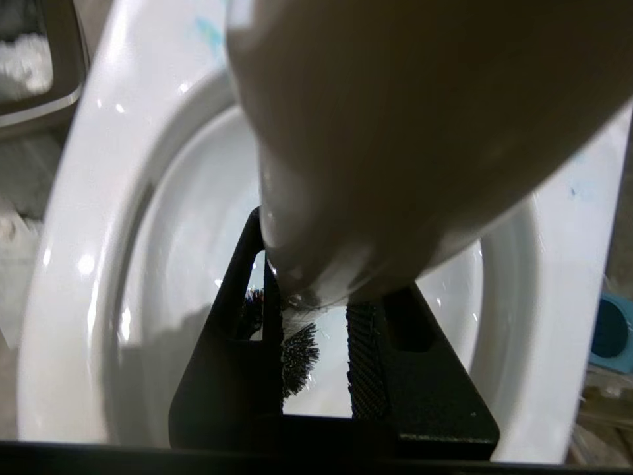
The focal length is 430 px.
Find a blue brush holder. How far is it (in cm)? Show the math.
Pixel: (614, 327)
Edges: (611, 372), (625, 298)
Size in the image = sqrt((625 - 611)**2 + (372 - 298)**2) = 75 px
True size ~ 10.3 cm
Depth = focal length * true size / size in the image = 430 * 10.3 / 75 = 59.1 cm
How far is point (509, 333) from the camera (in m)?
0.313
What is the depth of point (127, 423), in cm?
26.3
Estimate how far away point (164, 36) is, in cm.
28.2
